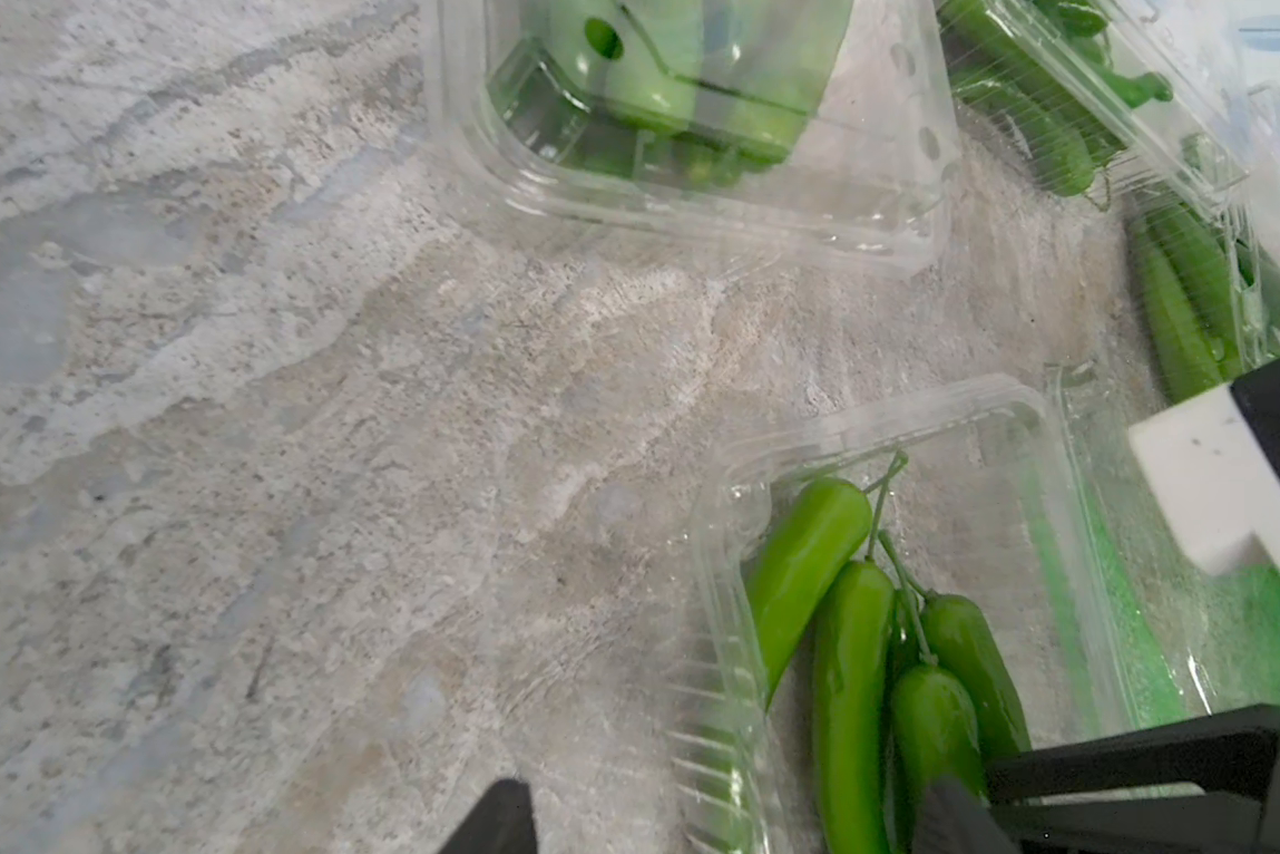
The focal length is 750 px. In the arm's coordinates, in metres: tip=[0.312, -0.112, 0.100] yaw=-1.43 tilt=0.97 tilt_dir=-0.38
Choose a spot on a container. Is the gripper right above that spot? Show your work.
Container: at (682, 36)
Going straight down, the gripper lands at: (500, 745)
Offset right in the image ~ 0.016 m
Offset up in the image ~ 0.152 m
Image right, in the arm's axes = (cos(yaw), sin(yaw)) = (cos(-1.43), sin(-1.43)) = (0.140, -0.990)
Image up, in the arm's axes = (-sin(yaw), cos(yaw)) = (0.990, 0.140)
Move = offset right * image right + offset up * image up = 0.016 * (0.140, -0.990) + 0.152 * (0.990, 0.140) = (0.153, 0.005) m
Target = tip + move = (0.312, -0.112) + (0.153, 0.005) = (0.465, -0.107) m
Length of the move = sqrt(0.153**2 + 0.005**2) = 0.153 m
Lined up (within 0.02 m)? 0.153 >= 0.02, so no
